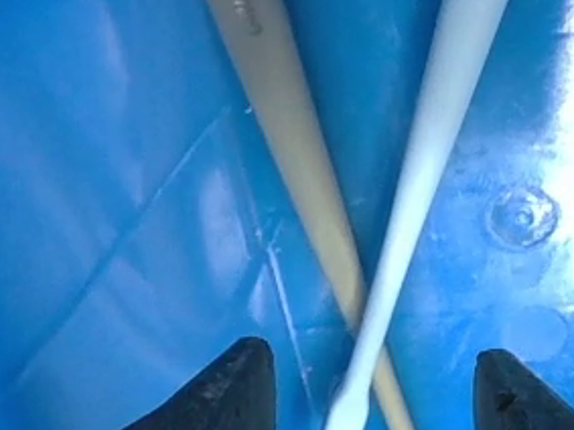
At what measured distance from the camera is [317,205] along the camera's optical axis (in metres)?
0.20

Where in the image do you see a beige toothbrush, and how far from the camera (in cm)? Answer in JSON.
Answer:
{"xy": [266, 67], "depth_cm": 18.6}

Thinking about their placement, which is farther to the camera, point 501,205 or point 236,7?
point 501,205

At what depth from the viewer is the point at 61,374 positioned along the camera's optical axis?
0.407 ft

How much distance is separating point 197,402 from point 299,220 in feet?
0.33

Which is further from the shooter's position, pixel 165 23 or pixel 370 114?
pixel 370 114

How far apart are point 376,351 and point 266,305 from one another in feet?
0.10

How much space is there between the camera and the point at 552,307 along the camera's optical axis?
21.1 cm

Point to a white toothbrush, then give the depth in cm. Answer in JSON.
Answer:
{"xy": [449, 67], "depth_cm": 17.7}

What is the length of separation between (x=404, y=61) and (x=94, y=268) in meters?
0.09

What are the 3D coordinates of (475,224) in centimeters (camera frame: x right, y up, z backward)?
(4.5, -0.2, -20.4)

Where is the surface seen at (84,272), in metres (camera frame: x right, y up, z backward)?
(-0.029, -0.009, -0.132)

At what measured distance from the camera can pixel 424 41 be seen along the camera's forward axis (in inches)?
7.34

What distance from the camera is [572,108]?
0.19m

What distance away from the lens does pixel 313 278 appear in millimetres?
215

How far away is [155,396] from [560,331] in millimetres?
110

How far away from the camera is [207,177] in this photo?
180 mm

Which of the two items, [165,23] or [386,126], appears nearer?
[165,23]

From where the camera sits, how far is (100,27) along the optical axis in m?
0.14
